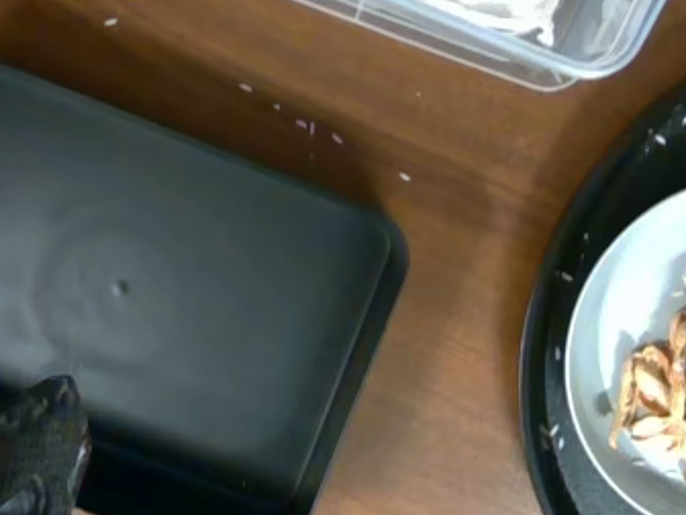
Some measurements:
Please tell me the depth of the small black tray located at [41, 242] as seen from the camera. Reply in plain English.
Seen from the camera, the small black tray located at [41, 242] lies at a depth of 0.348 m.
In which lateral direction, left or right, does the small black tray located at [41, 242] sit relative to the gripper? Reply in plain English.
The small black tray located at [41, 242] is positioned to the gripper's left.
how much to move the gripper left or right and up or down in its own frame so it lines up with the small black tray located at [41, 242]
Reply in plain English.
To center the small black tray located at [41, 242] on the tool axis, the gripper moves 0.196 m left and 0.113 m down.
